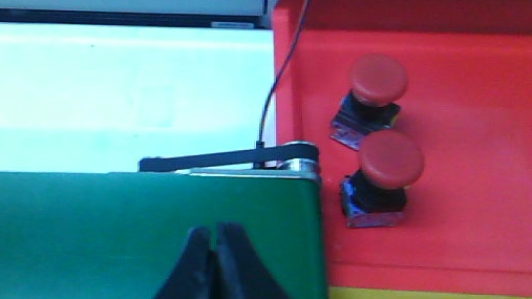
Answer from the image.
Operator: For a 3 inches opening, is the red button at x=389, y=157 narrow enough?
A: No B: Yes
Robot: B: Yes
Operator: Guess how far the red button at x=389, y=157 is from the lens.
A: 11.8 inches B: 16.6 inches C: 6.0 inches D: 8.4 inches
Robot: A: 11.8 inches
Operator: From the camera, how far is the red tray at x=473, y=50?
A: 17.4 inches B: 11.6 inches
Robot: A: 17.4 inches
